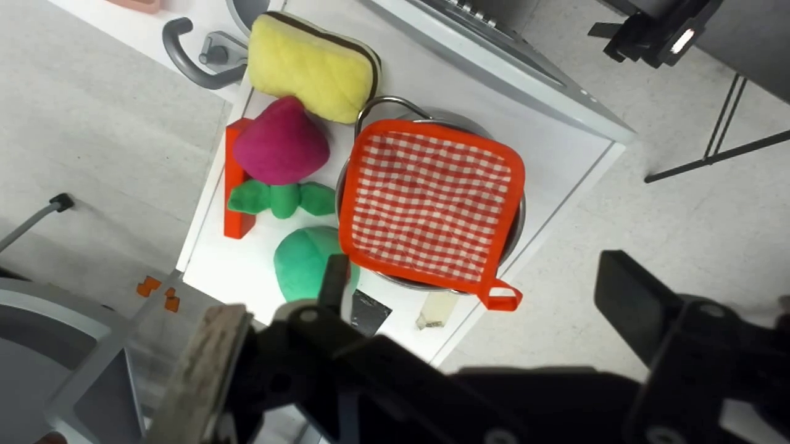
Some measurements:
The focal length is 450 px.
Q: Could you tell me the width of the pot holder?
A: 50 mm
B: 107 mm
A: B
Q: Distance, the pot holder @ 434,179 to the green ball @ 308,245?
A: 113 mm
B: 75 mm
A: A
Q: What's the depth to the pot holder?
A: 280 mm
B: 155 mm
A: A
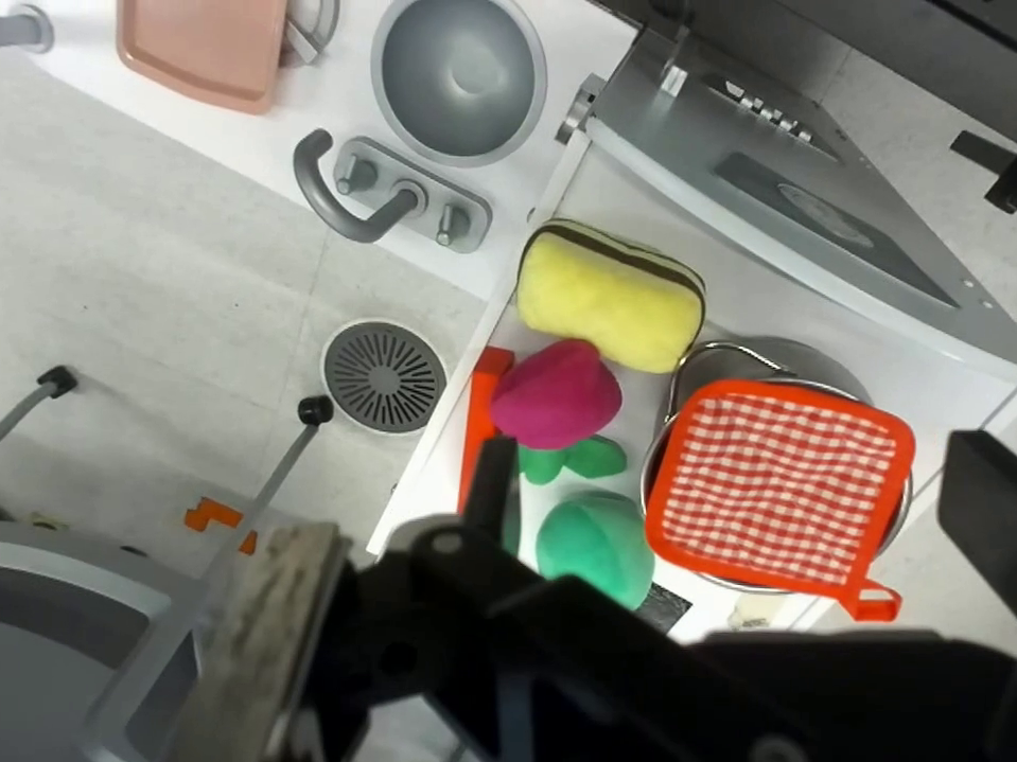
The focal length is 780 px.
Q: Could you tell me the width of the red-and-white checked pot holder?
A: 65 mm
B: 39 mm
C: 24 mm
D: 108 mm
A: D
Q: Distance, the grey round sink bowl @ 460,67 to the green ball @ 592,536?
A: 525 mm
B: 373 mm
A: A
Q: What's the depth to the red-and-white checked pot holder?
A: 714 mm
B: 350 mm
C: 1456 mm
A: B
